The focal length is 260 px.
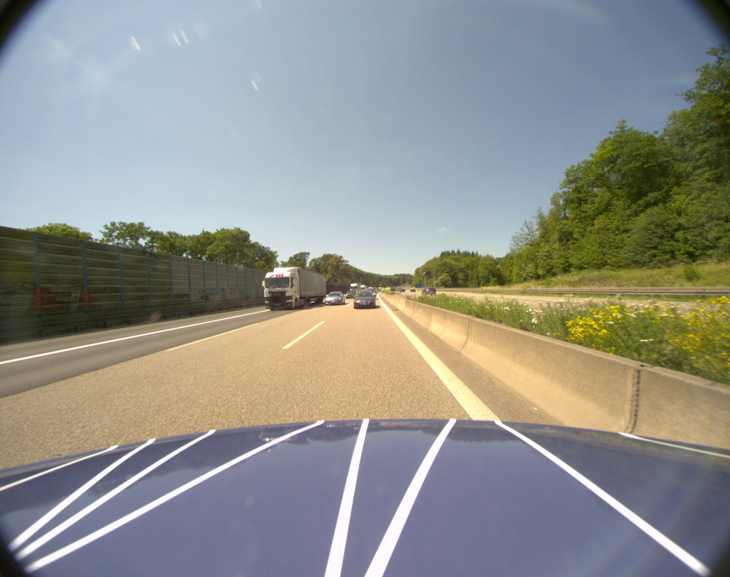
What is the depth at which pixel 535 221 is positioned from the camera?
6087 cm

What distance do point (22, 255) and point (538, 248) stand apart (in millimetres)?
60566

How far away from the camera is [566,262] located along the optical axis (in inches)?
1446

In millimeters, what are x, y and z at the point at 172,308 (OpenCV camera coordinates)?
(-14035, 1246, 18544)

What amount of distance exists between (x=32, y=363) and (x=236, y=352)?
5530 millimetres

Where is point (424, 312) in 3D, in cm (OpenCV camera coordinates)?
(231, 82, 1023)

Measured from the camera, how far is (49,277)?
494 inches

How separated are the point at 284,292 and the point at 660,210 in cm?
3677

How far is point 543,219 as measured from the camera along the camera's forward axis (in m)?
49.7

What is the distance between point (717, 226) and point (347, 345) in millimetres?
33175

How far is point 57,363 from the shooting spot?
22.9 ft

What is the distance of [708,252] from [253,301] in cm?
4306

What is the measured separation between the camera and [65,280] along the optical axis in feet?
43.2

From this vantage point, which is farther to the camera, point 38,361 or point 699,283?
point 699,283

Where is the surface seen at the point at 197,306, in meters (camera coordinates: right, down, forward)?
(-13.99, 1.23, 21.21)

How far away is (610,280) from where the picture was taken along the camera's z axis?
2647cm

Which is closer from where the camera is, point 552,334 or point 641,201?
point 552,334

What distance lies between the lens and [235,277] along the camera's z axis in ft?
98.0

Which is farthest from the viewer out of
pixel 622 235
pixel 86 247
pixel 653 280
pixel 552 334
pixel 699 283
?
pixel 622 235

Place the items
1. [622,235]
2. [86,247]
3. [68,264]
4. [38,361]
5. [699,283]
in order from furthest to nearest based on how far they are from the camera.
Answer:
[622,235], [699,283], [86,247], [68,264], [38,361]

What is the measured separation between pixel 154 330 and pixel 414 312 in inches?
519

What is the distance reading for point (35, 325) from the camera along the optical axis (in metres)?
11.0

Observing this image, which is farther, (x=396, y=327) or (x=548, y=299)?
(x=548, y=299)
